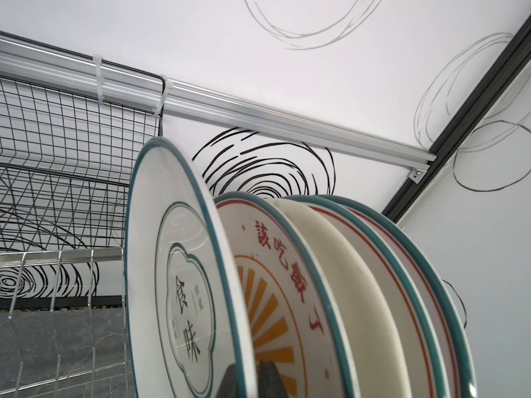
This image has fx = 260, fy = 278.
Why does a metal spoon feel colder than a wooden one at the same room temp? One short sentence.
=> Metal conducts heat away from your hand faster than wood does.
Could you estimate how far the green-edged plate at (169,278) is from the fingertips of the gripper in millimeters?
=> 88 millimeters
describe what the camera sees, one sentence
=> Several plates with coloured rims and Chinese characters stand on edge close to the camera, with a wire mesh rack on the left and white panels with black scribbled circles behind.
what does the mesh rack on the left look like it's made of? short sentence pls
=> It looks like it's made of metal wire.
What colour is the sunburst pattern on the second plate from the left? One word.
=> Orange
